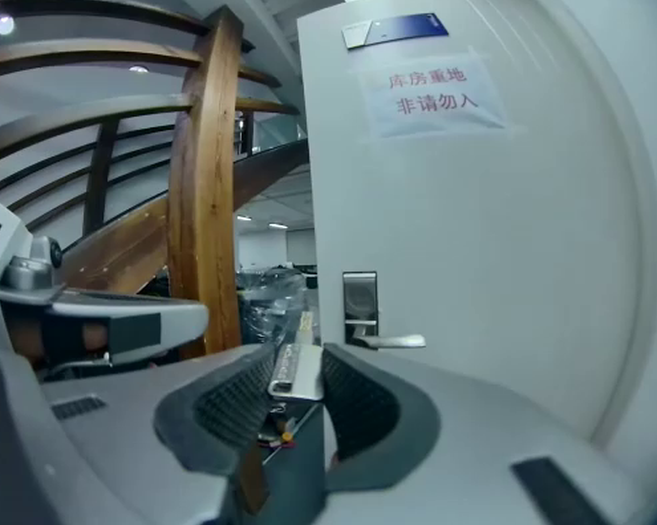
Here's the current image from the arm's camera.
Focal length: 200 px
the door lock at (359, 305) distance from lens (cm) = 41.0
the silver lever handle at (393, 341) distance from lens (cm) = 34.4
the surface at (454, 116) distance from lens (cm) = 32.6
the surface at (400, 154) distance from lens (cm) = 36.9
the surface at (428, 93) distance from lens (cm) = 33.4
the surface at (378, 110) distance from lens (cm) = 36.8
